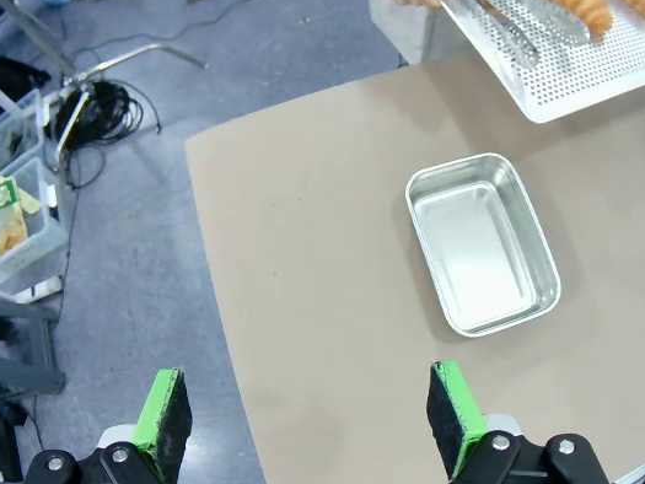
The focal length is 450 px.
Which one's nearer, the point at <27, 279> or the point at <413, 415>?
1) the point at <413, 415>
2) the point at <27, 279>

1)

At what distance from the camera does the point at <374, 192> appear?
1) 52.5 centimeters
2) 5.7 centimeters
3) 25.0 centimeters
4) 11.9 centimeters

1)

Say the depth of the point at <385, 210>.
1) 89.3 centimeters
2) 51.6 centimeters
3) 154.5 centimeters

2)

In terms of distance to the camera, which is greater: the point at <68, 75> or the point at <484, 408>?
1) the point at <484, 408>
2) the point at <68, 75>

2)

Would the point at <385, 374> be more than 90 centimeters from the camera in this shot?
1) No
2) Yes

1)

